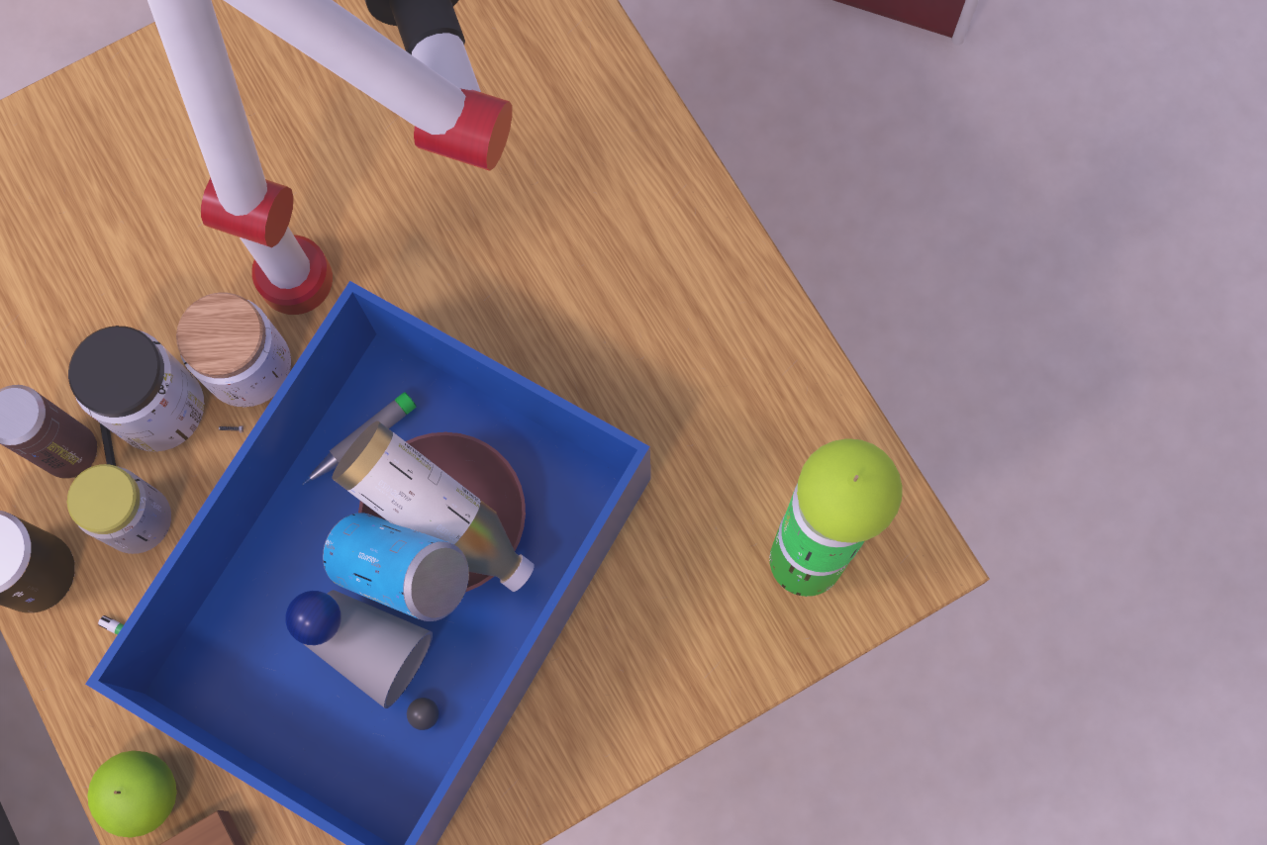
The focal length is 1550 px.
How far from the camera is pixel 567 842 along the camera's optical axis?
6.452 feet

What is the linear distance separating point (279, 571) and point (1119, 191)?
1348 millimetres

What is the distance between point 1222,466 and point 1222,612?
0.197 metres

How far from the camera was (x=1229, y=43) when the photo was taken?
223.6cm

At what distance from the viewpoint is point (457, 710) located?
1.368 meters

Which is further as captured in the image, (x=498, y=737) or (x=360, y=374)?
(x=360, y=374)

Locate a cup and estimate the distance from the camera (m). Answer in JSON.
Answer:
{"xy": [374, 649], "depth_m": 1.310}

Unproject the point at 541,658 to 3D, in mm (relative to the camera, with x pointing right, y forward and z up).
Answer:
(-80, 1358, -206)

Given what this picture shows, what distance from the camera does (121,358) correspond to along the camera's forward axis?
1.328 metres

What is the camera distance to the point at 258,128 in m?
1.520

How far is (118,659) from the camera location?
1280 millimetres

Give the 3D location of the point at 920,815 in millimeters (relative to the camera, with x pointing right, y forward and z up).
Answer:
(363, 1967, -498)

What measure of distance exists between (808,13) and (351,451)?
1.243m

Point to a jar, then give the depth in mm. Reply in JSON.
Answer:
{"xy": [119, 509], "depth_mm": 1322}

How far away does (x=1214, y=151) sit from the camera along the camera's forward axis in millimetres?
2193

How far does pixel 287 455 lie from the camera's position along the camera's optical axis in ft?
4.607

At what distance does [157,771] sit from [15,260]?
519mm

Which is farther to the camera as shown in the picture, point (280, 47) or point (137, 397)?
point (280, 47)

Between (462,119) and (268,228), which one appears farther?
(268,228)
